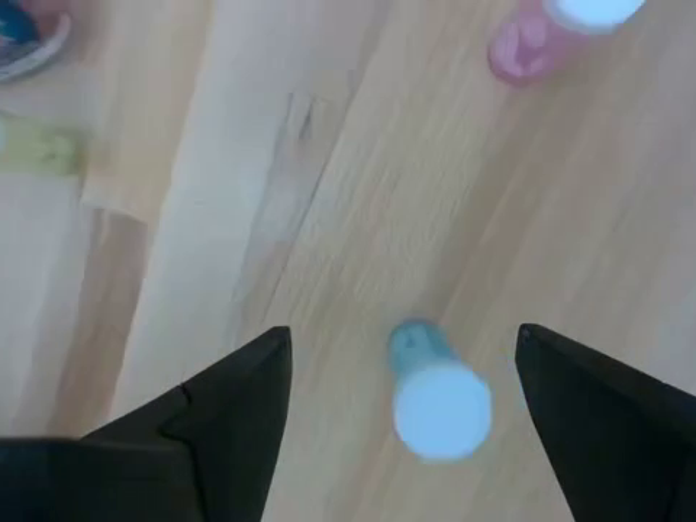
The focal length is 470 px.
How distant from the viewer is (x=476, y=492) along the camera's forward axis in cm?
19.2

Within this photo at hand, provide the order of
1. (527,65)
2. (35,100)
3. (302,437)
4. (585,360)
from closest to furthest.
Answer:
(585,360), (527,65), (302,437), (35,100)

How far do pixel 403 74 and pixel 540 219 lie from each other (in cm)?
7.6

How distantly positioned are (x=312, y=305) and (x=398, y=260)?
38 millimetres

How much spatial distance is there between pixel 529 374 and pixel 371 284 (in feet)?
0.300

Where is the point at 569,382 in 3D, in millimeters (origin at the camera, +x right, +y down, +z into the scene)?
(40, 22, 82)

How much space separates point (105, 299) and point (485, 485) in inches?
7.67

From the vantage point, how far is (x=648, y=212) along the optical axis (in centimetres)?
18.0

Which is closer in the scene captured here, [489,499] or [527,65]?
[527,65]

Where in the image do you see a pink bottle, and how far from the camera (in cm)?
(531, 42), 16.6 cm

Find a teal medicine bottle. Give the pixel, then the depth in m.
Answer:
(437,403), 0.125 m

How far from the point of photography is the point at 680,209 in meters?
0.179

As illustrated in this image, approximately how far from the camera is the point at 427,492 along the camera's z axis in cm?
19.3

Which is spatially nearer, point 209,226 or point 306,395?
point 306,395

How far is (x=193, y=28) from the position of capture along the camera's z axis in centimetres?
21.8

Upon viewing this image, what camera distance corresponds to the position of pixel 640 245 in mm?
181

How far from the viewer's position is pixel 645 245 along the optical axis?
0.593 ft

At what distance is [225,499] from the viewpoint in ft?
0.227

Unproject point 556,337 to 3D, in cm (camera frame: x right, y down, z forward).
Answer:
(4.3, 1.6, 9.6)
